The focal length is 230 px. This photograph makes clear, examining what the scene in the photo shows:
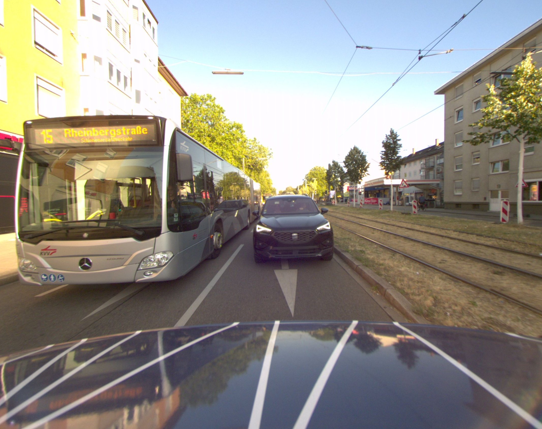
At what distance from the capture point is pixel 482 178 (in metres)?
22.3

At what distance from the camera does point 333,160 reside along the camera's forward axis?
39.6 m

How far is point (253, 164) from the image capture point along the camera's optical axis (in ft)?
186

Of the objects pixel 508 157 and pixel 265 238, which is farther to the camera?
pixel 508 157

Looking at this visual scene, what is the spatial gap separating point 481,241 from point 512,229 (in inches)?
136

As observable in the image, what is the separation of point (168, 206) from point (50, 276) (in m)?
1.91

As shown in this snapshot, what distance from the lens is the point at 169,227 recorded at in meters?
3.57

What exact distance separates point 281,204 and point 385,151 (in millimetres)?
17811

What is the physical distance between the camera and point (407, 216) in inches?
655

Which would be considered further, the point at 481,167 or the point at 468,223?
the point at 481,167

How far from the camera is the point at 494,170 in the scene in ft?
70.7

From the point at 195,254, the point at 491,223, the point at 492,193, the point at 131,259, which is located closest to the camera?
the point at 131,259

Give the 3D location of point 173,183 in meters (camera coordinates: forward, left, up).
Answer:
(3.65, 1.54, 0.50)

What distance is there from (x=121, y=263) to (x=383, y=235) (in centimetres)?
860

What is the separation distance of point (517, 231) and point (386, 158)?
1267cm

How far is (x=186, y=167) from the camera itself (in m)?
3.77

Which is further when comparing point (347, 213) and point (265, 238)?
point (347, 213)

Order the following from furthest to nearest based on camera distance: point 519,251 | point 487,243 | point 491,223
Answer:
point 491,223 > point 487,243 > point 519,251

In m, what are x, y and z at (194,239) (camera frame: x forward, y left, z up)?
(4.55, 1.49, -0.47)

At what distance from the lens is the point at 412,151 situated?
68.8 m

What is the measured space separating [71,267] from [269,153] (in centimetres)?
5072

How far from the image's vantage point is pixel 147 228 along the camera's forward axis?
3540mm

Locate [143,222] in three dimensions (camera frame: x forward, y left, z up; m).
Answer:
(3.60, 1.95, -0.12)
